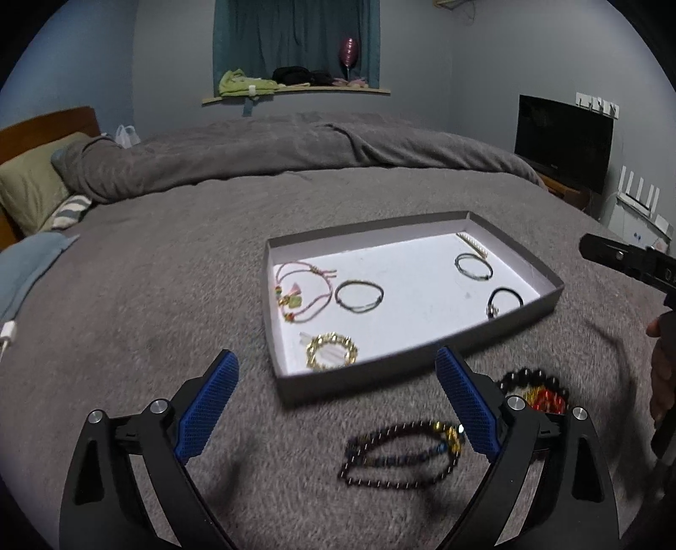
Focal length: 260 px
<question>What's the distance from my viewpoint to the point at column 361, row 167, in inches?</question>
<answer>27.1 inches.</answer>
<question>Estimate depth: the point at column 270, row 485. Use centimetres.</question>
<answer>11.3 centimetres.</answer>
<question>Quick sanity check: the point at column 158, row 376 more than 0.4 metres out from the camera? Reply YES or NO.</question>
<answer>NO.</answer>
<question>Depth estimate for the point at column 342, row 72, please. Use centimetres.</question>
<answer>211.8 centimetres.</answer>
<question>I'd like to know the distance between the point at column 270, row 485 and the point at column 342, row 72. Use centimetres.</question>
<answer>305.3 centimetres.</answer>
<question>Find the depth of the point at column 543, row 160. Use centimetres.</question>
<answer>108.4 centimetres.</answer>
